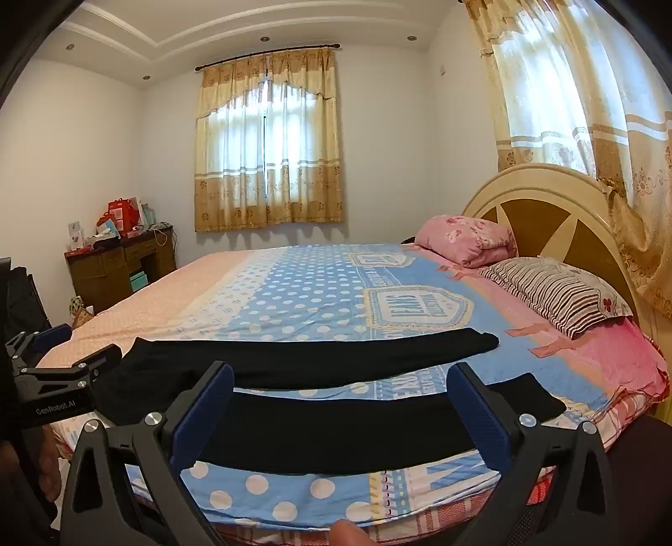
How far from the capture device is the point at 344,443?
0.304 meters

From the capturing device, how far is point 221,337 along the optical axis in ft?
1.913

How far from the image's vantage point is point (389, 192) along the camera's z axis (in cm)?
234.3

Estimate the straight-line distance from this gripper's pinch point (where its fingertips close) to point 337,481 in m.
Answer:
0.239

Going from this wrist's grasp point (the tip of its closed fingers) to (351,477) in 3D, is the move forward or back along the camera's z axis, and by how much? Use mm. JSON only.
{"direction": "forward", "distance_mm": 130}

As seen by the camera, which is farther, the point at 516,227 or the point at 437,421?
the point at 516,227

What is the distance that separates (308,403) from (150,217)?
293.9 centimetres

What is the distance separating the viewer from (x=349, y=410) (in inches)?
14.21

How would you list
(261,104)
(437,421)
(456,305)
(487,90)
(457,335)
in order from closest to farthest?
1. (437,421)
2. (457,335)
3. (456,305)
4. (487,90)
5. (261,104)

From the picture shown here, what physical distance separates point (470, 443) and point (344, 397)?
213 mm

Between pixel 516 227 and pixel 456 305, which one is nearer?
pixel 456 305

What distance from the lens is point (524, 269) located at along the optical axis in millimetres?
778

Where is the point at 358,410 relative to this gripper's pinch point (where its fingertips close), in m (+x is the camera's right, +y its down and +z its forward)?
(0.029, 0.148, 0.230)

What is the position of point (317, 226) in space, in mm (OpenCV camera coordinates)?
(-209, -612, 2458)

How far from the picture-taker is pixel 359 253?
1.464 metres

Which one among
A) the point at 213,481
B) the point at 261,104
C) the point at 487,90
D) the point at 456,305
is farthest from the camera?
the point at 261,104

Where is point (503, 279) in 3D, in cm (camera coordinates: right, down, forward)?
(64.0, -3.9, 85.3)

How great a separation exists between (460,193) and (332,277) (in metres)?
1.491

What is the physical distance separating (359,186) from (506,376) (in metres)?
2.270

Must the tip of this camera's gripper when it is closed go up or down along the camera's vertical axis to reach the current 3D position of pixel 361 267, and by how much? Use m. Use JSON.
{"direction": "up", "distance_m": 0.133}

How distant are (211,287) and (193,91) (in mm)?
2637

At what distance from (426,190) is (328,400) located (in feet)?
7.946

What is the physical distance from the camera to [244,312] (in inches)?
28.59

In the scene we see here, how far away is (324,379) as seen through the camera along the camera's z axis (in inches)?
17.34

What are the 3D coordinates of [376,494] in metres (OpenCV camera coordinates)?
(0.044, 0.242, 0.231)

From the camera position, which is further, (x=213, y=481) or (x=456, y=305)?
(x=456, y=305)

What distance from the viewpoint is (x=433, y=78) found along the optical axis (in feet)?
5.930
